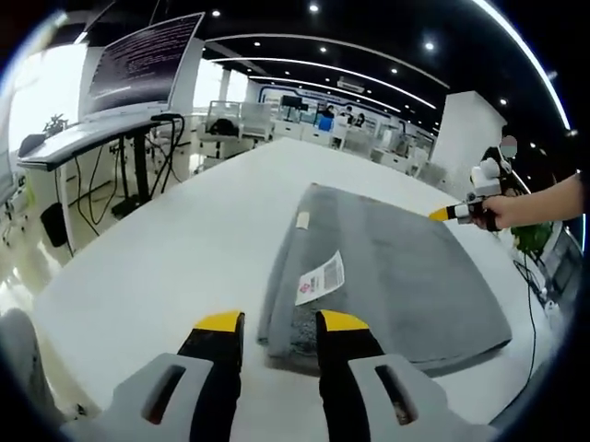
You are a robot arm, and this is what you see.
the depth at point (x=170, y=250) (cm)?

17.5

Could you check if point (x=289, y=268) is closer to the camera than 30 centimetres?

Yes

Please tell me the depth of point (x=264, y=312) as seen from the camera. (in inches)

5.7

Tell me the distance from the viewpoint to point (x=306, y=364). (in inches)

4.4

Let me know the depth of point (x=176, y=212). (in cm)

23.4

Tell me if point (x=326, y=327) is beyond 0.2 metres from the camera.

No

